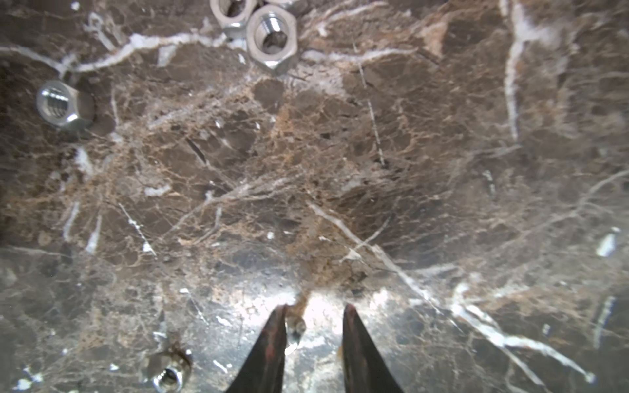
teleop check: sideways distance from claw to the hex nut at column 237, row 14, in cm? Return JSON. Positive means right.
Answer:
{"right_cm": -4.0}
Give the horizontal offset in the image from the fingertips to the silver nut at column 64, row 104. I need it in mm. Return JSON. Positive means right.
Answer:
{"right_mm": -137}
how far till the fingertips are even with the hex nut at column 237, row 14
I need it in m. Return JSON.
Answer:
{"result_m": 0.076}
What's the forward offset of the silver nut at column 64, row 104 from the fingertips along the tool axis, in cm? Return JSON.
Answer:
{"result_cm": 6.3}
